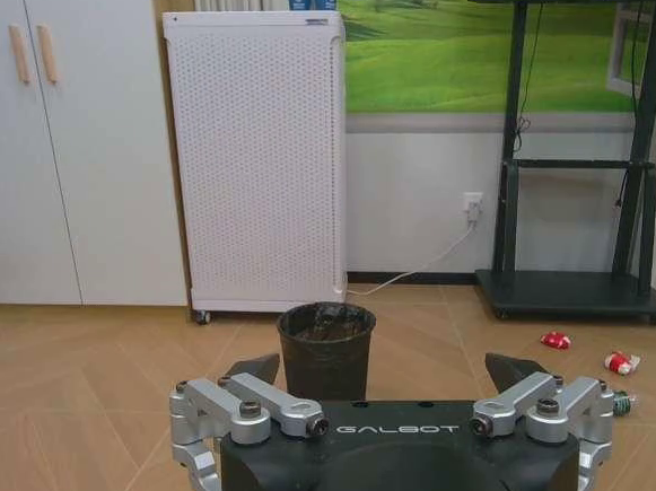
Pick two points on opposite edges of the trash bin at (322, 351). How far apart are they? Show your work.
True size ~ 20.1 cm
Opposite edges: (281, 351), (368, 351)
Size in the image = 368 - 281 = 87 px
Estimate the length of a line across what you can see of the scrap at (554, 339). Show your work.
True size ~ 9.8 cm
Opposite edges: (541, 338), (571, 342)
Size in the image = sqrt((571 - 541)**2 + (342 - 338)**2) = 30 px
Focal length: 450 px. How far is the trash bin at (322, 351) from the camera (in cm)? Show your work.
Distance = focal length * true size / size in the image = 450 * 20.1 / 87 = 104.0 cm
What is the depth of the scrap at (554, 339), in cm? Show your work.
Distance = focal length * true size / size in the image = 450 * 9.8 / 30 = 147.0 cm
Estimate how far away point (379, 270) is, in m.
2.115
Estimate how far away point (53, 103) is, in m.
1.467
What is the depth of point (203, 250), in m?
1.604
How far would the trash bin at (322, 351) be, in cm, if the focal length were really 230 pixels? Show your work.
Distance = focal length * true size / size in the image = 230 * 20.1 / 87 = 53.1 cm
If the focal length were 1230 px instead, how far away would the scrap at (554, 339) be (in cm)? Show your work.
Distance = focal length * true size / size in the image = 1230 * 9.8 / 30 = 401.8 cm
